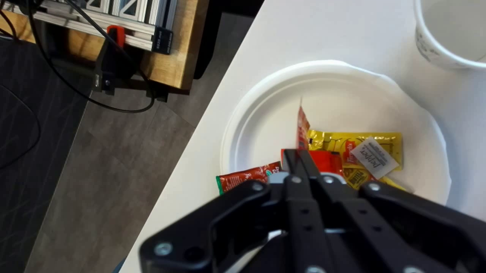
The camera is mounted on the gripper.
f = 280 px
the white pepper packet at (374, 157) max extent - 3.9 centimeters.
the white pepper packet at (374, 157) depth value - 27.2 centimeters.
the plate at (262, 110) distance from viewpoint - 31.0 centimeters.
